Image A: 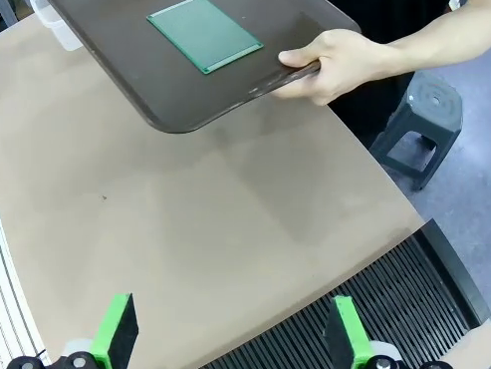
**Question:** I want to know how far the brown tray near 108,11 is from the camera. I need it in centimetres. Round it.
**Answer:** ~44 centimetres

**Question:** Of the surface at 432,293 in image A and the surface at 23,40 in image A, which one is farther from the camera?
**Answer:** the surface at 23,40 in image A

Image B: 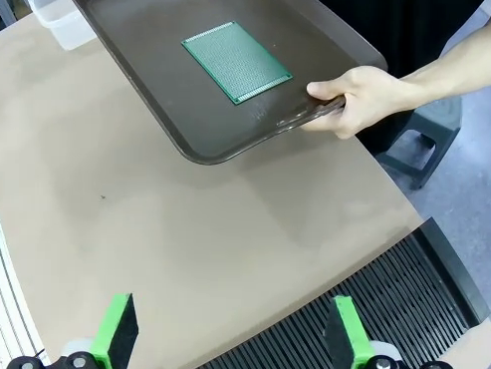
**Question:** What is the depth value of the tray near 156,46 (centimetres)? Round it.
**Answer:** ~44 centimetres

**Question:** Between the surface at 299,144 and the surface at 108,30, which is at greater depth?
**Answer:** the surface at 299,144

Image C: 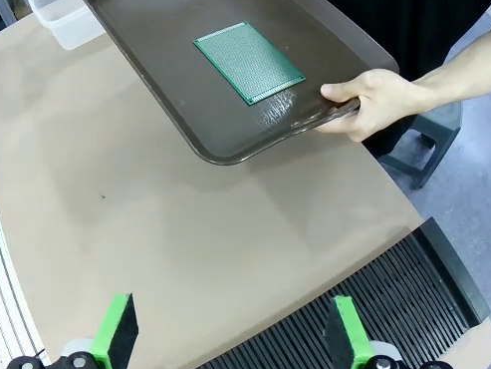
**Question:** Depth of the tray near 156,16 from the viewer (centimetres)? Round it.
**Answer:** ~47 centimetres

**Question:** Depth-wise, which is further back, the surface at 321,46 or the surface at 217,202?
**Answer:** the surface at 217,202

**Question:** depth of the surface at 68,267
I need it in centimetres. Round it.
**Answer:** ~48 centimetres

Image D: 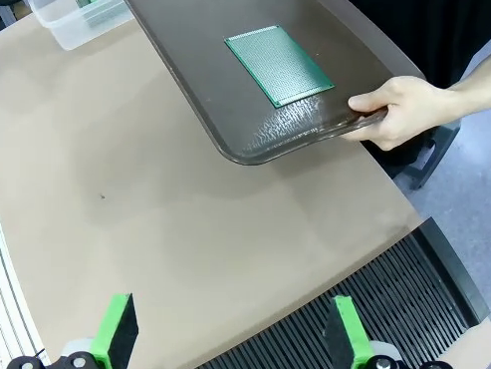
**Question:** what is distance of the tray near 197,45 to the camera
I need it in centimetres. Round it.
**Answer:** ~44 centimetres

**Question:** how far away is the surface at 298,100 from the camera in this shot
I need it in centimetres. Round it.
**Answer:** ~41 centimetres

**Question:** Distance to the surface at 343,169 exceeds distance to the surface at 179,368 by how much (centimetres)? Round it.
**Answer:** ~14 centimetres

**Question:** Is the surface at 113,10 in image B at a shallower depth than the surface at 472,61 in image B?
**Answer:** no

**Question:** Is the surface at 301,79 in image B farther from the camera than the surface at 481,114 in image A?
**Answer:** no

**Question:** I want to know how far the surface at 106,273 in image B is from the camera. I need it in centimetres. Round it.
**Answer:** ~48 centimetres

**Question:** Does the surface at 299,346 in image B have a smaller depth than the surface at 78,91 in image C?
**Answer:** yes

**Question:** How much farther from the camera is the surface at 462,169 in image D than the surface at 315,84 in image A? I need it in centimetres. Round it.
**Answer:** 116 centimetres

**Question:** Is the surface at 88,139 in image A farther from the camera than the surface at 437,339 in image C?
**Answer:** yes

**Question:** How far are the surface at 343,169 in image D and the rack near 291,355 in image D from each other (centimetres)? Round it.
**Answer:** ~30 centimetres

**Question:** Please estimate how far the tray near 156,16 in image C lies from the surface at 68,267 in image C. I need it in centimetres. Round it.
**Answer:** ~39 centimetres

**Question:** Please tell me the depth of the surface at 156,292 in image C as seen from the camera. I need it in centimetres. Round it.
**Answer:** ~47 centimetres

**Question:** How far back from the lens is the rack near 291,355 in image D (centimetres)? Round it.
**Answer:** ~42 centimetres

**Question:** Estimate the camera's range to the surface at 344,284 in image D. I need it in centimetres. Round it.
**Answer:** ~47 centimetres

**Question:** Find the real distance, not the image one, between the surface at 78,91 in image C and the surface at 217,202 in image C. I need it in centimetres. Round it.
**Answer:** ~36 centimetres

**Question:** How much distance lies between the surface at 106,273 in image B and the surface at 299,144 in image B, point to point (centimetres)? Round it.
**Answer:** ~36 centimetres

